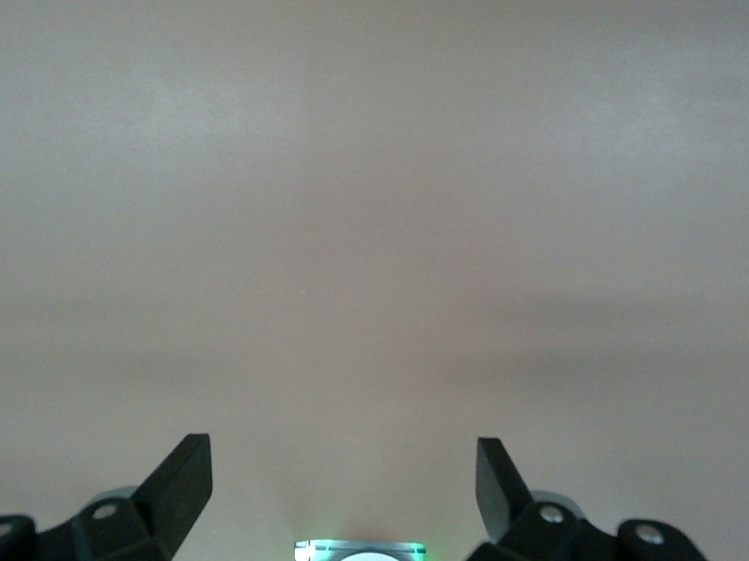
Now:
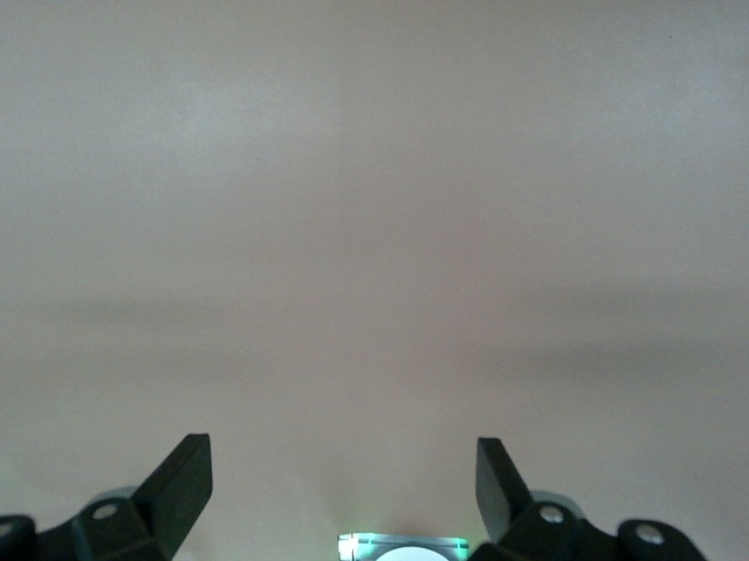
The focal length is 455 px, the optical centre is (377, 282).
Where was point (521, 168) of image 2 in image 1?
[483, 180]
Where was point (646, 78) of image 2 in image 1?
[602, 99]
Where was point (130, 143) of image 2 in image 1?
[87, 136]
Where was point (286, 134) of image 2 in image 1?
[251, 136]
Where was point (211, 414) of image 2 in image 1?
[165, 419]
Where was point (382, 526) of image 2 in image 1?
[339, 532]
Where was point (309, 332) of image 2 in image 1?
[270, 336]
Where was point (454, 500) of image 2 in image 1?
[412, 506]
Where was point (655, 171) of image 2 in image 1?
[609, 187]
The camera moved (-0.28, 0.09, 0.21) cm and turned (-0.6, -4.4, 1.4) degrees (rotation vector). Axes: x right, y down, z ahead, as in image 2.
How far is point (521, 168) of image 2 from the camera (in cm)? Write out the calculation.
Match in image 1: (483, 180)
Lens distortion: small
With the camera's turn undone = (483, 180) rotated by (0.6, 4.4, -1.4) degrees = (518, 170)
Parallax in x = 518 − 521 = -3 px, too small to triangulate
Estimated depth ≈ 54.5 cm
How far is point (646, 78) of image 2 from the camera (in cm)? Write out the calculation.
Match in image 1: (602, 99)
Lens distortion: small
With the camera's turn undone = (602, 99) rotated by (0.6, 4.4, -1.4) degrees = (644, 79)
Parallax in x = 644 − 646 = -2 px, too small to triangulate
Estimated depth ≈ 51.1 cm
